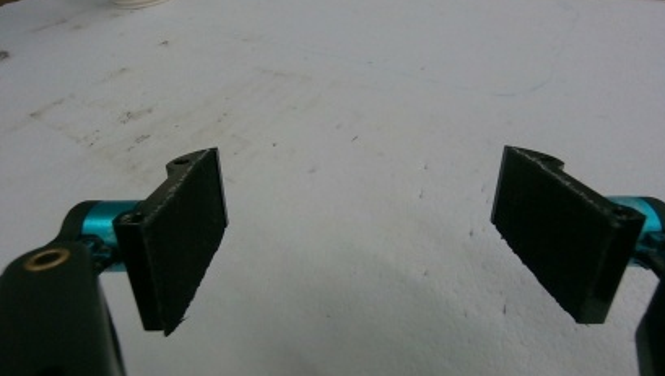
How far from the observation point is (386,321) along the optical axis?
0.411 ft

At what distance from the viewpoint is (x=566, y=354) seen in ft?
0.373

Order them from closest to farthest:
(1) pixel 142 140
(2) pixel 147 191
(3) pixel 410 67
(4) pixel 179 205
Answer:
(4) pixel 179 205
(2) pixel 147 191
(1) pixel 142 140
(3) pixel 410 67

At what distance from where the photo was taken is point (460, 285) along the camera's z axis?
133 mm

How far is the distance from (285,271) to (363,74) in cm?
15.9

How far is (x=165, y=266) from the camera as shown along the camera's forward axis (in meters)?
0.073

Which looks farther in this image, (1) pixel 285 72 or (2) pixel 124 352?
(1) pixel 285 72

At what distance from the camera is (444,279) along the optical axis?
5.32 inches

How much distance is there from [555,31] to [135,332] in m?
0.330

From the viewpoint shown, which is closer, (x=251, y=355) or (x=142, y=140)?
(x=251, y=355)

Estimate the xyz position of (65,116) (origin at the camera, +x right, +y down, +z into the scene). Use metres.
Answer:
(-0.181, -0.049, 0.237)

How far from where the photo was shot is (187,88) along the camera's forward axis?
250mm

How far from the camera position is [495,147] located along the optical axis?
0.601ft

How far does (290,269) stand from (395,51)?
19.4cm

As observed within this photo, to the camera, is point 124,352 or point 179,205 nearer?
point 179,205

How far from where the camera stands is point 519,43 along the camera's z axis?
0.260 metres

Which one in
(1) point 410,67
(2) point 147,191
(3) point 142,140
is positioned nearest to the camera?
(2) point 147,191

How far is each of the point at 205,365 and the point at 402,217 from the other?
0.313ft

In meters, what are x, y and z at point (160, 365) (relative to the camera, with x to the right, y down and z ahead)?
(-0.059, 0.061, 0.120)

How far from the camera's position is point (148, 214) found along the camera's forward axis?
0.069 metres

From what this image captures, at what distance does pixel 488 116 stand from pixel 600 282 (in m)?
0.148

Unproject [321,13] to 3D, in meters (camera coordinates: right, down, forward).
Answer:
(-0.011, -0.164, 0.331)

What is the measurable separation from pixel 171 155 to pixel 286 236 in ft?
0.303
